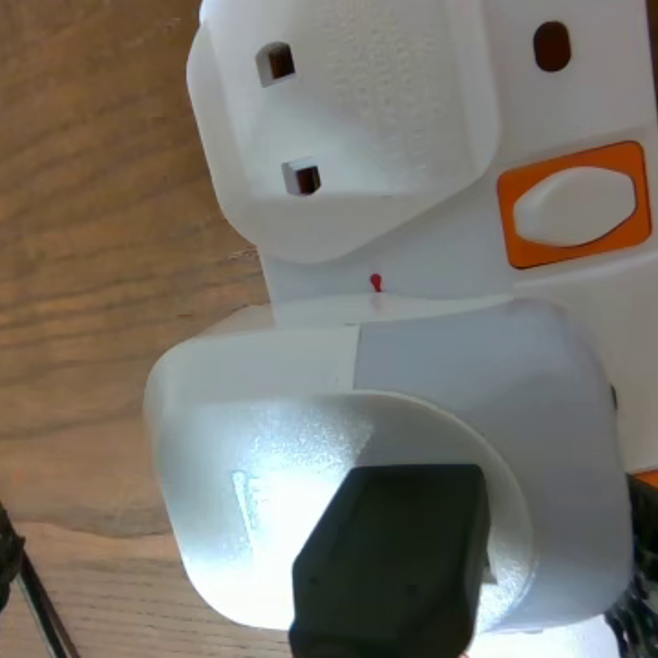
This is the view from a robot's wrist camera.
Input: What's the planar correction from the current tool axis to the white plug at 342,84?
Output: Right: 11 millimeters; up: 67 millimeters.
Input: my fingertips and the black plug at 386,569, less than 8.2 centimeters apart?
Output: yes
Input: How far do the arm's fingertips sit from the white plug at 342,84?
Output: 73 millimeters.
